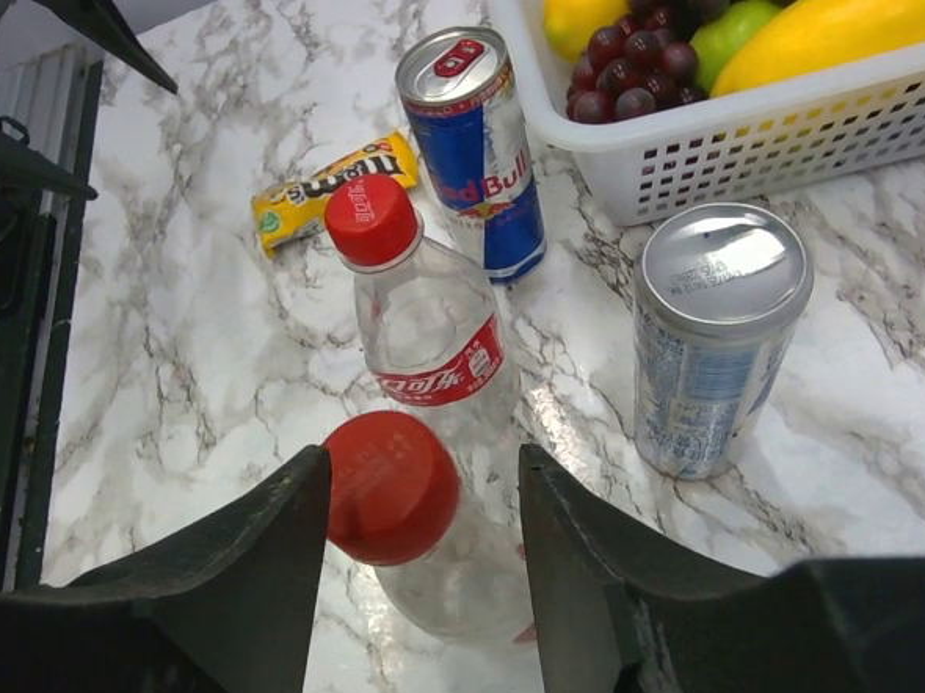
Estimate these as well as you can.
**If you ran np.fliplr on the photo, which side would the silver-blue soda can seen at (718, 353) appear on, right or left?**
Left

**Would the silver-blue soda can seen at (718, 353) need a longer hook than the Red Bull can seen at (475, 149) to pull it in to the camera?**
No

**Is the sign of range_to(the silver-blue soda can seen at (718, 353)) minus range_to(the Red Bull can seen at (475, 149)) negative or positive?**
Negative

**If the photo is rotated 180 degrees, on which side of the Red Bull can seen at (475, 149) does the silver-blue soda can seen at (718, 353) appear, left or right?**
Left

